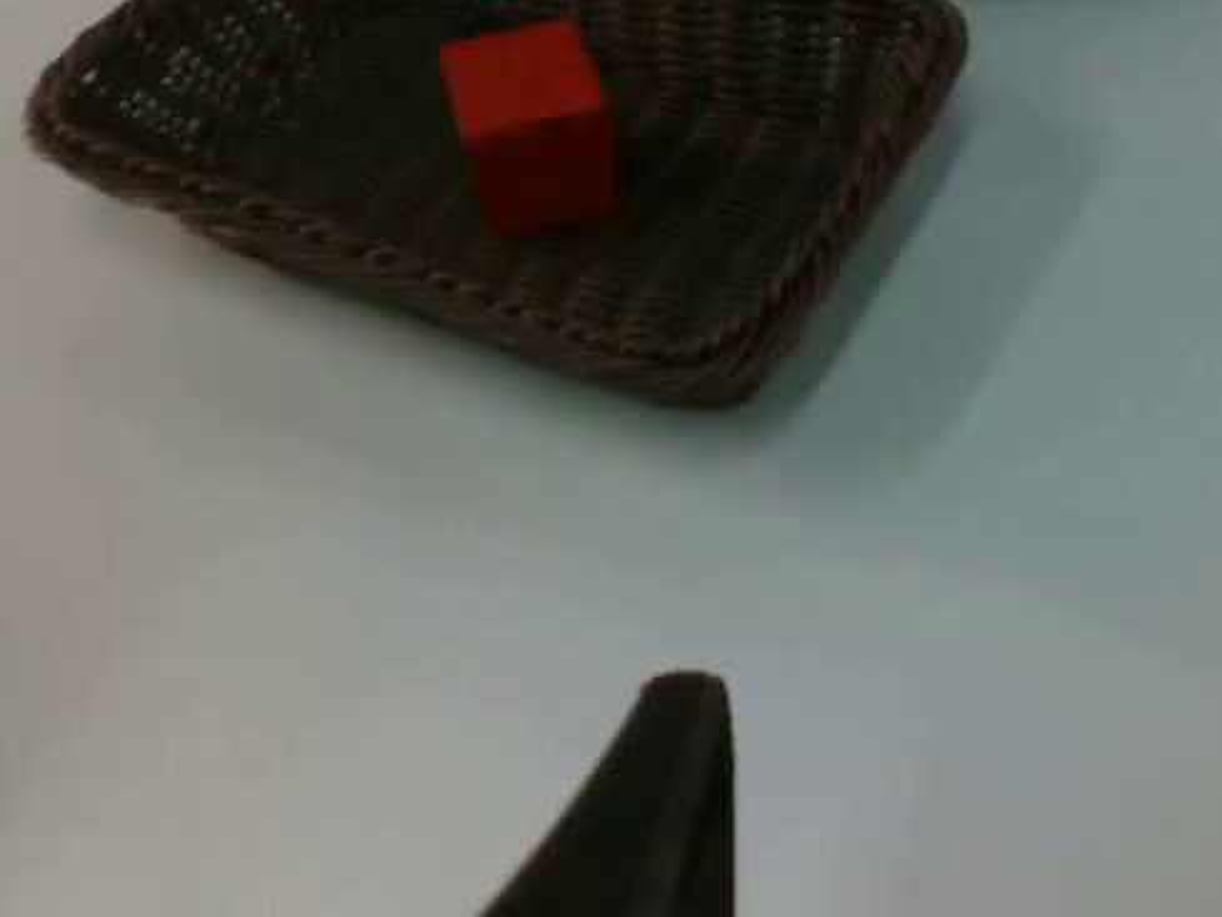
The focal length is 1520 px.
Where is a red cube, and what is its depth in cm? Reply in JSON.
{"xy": [531, 103], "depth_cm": 50.6}
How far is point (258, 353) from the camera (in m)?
0.527
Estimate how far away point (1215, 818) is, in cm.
40.1
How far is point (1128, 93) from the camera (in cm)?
58.8
